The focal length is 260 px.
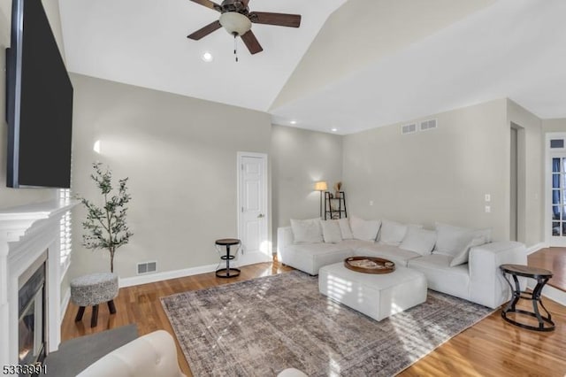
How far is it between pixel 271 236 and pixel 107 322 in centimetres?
317

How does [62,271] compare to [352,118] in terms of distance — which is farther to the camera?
[352,118]

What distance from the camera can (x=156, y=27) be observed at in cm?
329

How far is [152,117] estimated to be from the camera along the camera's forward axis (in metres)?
4.09

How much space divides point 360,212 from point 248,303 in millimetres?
4031

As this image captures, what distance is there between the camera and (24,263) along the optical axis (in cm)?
134

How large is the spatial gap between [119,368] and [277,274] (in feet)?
11.4

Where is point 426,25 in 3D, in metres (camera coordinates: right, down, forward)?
(1.43, -1.62, 2.59)

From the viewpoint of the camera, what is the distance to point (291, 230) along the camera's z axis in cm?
507

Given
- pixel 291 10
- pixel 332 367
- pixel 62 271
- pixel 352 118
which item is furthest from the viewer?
pixel 352 118

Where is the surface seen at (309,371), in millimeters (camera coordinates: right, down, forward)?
(209, 1466, 2092)

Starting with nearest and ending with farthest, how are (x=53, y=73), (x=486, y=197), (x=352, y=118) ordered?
(x=53, y=73)
(x=486, y=197)
(x=352, y=118)

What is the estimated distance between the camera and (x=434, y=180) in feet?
16.4

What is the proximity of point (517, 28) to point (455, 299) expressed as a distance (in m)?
3.13

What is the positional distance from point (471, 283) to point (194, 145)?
4.52 m

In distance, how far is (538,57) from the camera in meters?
3.03

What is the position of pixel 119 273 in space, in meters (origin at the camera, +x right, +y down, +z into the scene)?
(-2.40, 1.26, 3.83)

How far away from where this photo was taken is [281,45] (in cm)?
384

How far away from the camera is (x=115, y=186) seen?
12.5ft

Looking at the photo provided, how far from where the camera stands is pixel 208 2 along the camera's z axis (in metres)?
2.37

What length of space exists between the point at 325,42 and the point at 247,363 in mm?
3983
